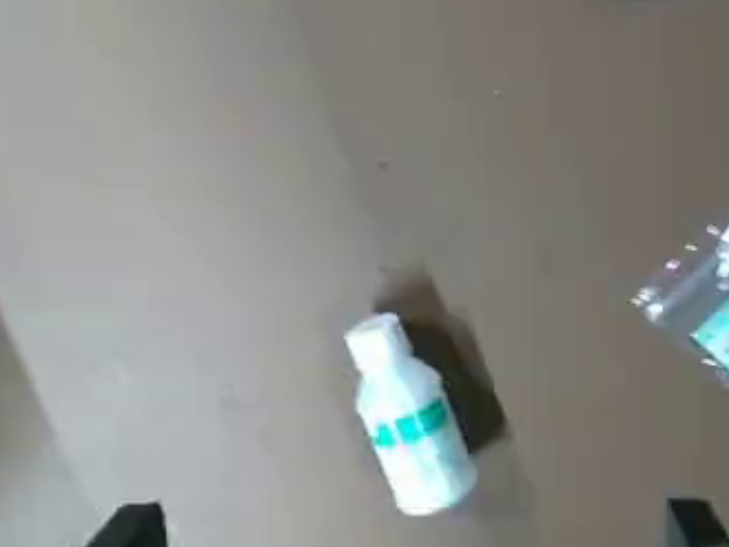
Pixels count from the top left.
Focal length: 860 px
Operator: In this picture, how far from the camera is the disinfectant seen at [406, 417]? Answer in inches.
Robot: About 17.3 in.
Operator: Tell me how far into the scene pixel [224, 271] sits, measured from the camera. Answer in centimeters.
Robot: Looks like 48.0 cm.
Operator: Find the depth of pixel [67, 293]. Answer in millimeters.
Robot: 497 mm or so.
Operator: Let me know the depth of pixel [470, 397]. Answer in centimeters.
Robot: Its depth is about 47.8 cm.
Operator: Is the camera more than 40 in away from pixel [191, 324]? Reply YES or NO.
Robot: NO
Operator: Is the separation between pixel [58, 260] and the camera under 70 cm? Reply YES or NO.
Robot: YES
